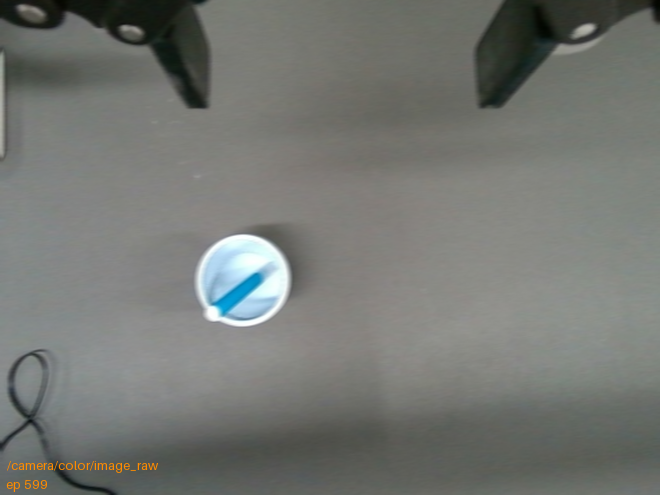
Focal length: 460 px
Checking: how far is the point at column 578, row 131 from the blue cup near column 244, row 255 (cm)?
46.8 centimeters.

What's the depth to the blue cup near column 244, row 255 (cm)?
53.6 centimeters.

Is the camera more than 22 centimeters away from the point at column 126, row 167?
Yep.

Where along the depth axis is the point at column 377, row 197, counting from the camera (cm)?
57.4 centimeters.

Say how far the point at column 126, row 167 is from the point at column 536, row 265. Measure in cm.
52.5 centimeters.

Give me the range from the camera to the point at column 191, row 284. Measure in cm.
54.0 centimeters.

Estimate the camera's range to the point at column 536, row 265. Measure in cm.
58.3 centimeters.

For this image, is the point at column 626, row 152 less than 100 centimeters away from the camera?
Yep.

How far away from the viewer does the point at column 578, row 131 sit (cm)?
61.2 centimeters.

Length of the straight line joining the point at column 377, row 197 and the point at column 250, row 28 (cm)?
27.3 centimeters.

